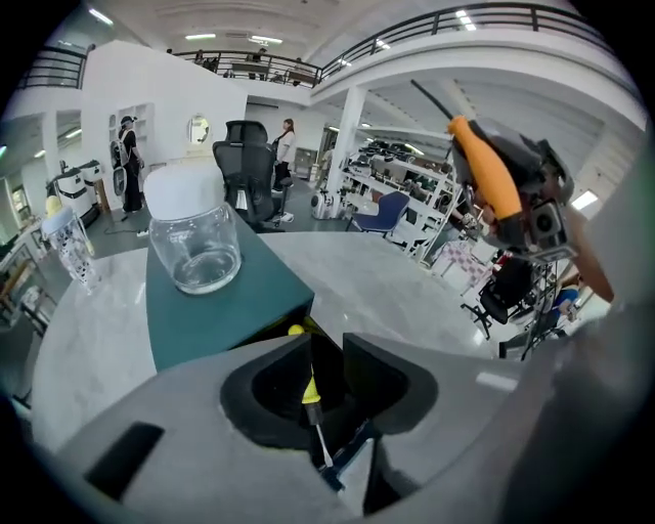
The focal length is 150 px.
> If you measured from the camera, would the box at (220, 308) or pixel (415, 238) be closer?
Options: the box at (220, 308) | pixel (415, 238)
the box at (220, 308)
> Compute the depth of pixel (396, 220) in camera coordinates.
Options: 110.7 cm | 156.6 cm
156.6 cm
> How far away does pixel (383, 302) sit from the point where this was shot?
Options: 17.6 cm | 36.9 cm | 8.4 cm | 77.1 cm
36.9 cm
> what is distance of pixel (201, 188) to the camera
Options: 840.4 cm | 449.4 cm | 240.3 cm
240.3 cm
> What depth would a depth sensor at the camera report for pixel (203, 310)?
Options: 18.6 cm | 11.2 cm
11.2 cm
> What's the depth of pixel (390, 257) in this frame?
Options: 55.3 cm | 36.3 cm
55.3 cm
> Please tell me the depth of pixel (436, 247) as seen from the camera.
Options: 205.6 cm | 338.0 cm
205.6 cm
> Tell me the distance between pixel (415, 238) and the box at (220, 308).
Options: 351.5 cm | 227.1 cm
227.1 cm
